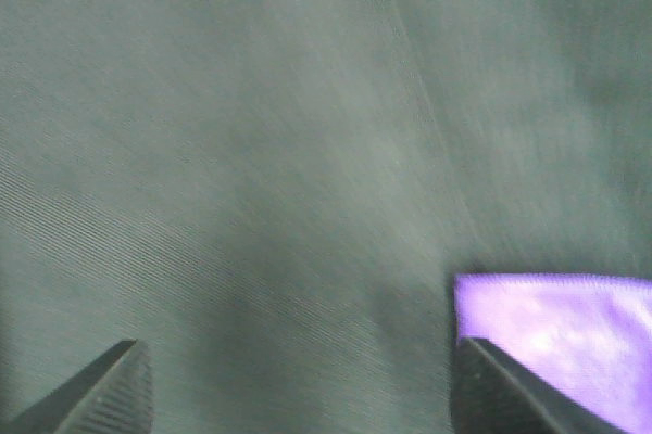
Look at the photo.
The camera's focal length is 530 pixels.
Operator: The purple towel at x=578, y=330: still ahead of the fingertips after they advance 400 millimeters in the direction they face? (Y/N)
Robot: N
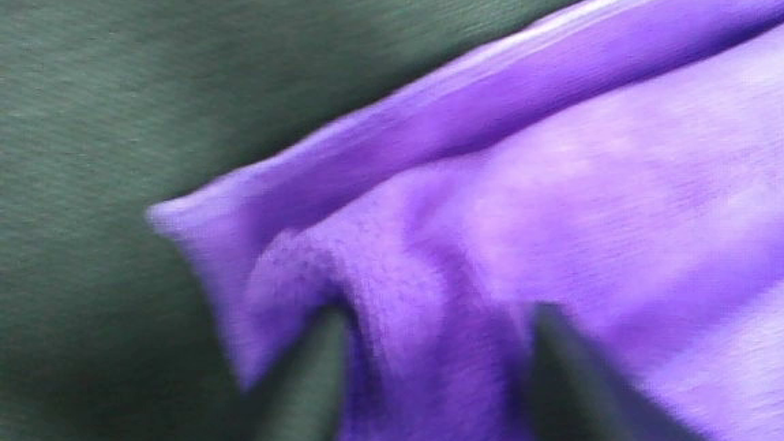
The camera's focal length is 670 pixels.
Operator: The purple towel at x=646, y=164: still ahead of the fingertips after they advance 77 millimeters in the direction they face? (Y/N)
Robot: N
